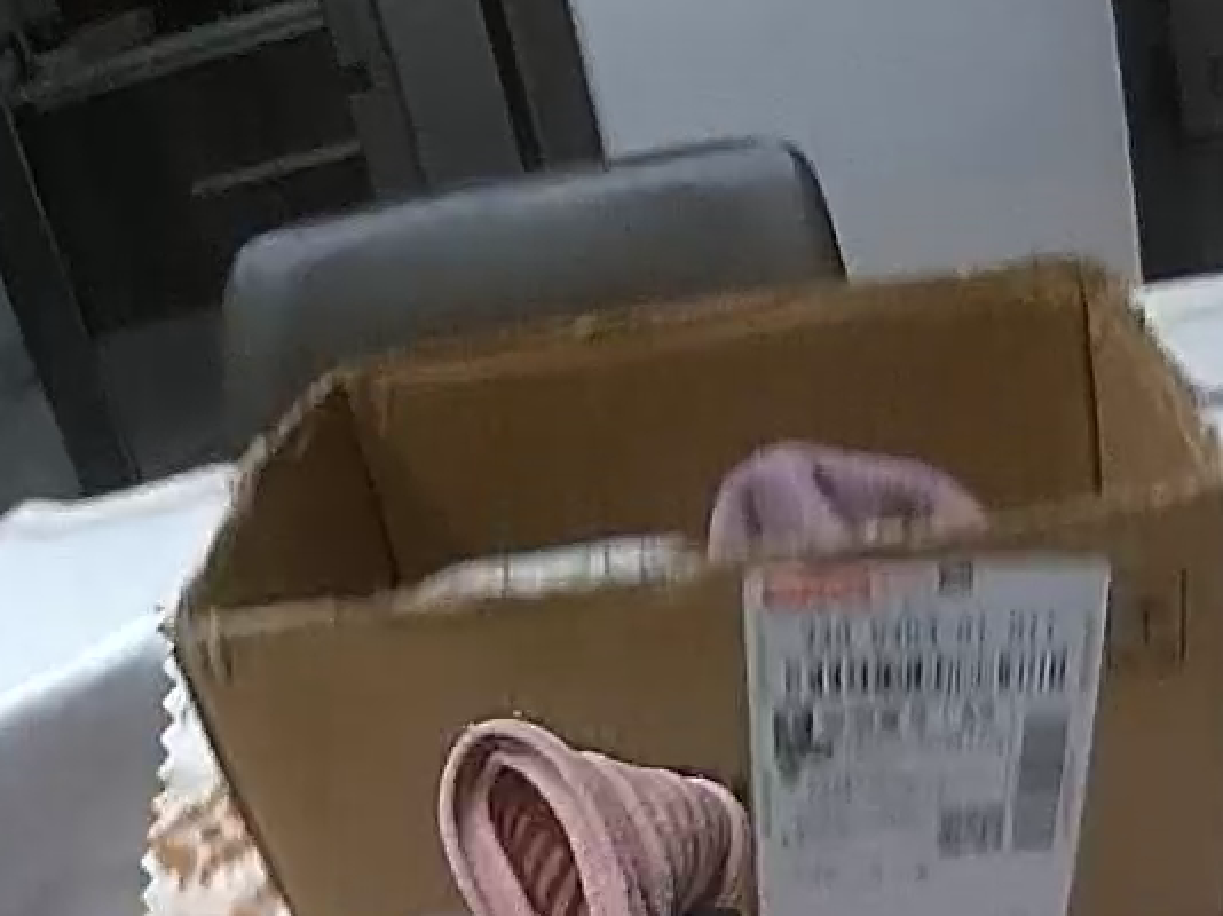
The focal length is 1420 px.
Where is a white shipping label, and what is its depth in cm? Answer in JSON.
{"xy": [924, 697], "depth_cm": 28.4}
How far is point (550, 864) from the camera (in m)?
0.124
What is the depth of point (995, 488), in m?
0.409
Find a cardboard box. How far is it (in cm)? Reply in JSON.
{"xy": [340, 685], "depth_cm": 30.1}
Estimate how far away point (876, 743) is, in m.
0.291
